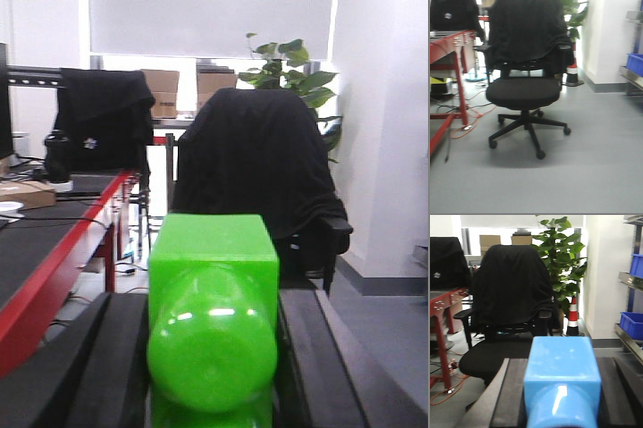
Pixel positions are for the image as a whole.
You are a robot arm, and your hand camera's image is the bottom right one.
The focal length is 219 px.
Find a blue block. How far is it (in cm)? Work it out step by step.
Location: (562, 379)
Edge pixels: (523, 382), (601, 382)
Apparent size = 601 - 523 = 78 px
True size ≈ 2.8 cm
Distance = focal length * true size / apparent size = 219 * 2.8 / 78 = 7.9 cm
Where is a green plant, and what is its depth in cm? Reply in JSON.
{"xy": [560, 255], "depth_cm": 241.4}
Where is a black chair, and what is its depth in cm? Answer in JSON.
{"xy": [511, 290], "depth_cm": 163.3}
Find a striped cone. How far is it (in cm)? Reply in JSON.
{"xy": [573, 314], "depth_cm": 268.4}
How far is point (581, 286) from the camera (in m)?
3.029
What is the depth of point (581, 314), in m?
3.059
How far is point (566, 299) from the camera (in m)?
2.661
